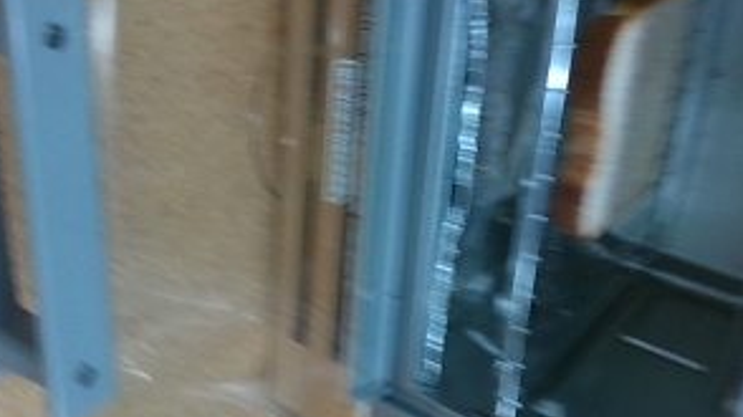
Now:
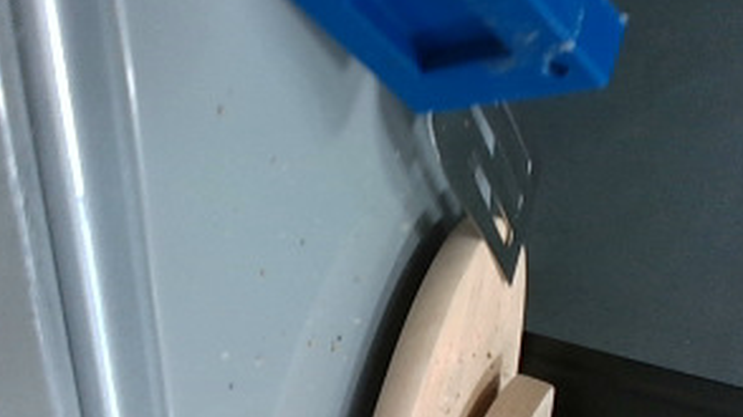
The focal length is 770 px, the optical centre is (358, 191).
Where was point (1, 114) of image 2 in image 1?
out of view
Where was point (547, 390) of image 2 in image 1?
out of view
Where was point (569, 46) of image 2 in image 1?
out of view
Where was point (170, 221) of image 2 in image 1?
out of view
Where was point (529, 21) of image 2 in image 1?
out of view
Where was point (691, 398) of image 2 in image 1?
out of view
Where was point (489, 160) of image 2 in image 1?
out of view
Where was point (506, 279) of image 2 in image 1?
out of view
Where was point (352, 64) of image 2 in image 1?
out of view
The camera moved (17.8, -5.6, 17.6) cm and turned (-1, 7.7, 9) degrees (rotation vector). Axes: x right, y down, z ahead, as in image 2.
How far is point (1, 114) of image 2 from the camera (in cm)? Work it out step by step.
Same point in image 1: out of view, so can't triangulate
Depth ≈ 9.5 cm
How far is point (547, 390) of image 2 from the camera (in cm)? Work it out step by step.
Same point in image 1: out of view, so can't triangulate
Depth ≈ 23.4 cm
